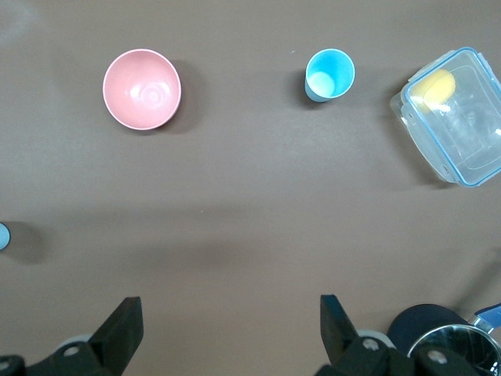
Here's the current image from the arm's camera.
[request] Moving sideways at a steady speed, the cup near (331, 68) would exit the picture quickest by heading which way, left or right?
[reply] right
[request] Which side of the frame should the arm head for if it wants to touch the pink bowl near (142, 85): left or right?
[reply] left
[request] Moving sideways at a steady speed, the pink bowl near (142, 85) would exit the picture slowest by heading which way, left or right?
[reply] right
